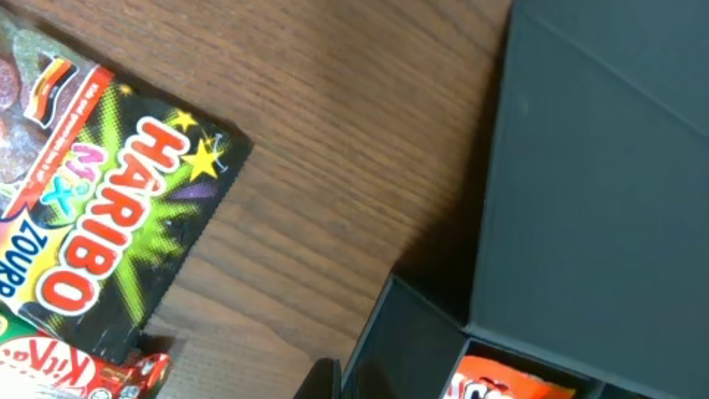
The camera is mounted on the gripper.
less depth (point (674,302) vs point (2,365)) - point (2,365)
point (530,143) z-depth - 24 cm
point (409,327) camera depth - 24 cm
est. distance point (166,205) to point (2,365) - 10 cm
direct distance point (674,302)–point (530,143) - 13 cm
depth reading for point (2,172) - 19 cm
